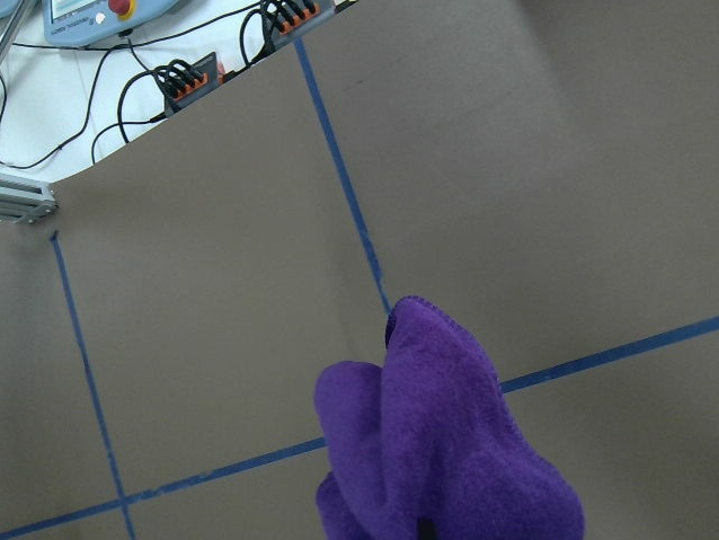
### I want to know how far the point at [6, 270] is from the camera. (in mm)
Estimated at 708 mm.

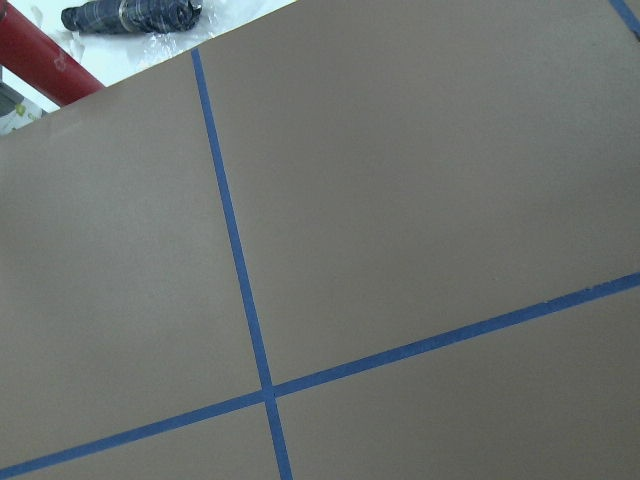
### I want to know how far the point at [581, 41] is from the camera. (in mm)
Estimated at 409 mm.

